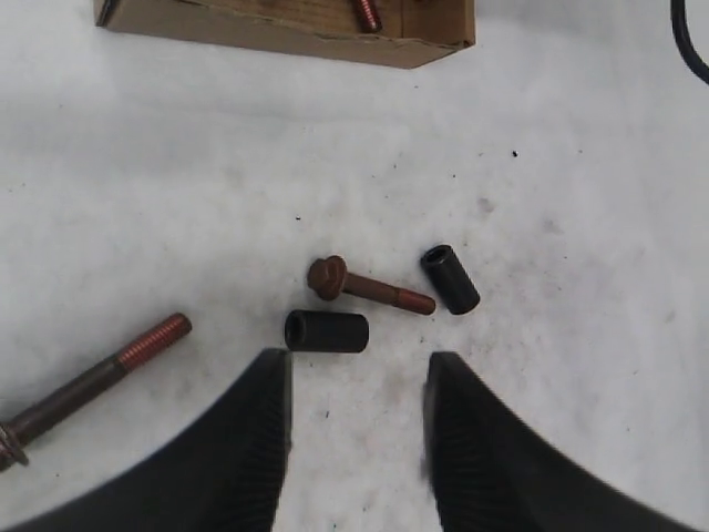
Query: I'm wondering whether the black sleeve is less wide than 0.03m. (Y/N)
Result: Y.
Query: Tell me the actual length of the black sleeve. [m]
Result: 0.037m.
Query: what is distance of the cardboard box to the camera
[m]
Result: 0.212m.
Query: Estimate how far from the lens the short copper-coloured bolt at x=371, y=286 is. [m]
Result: 0.252m.
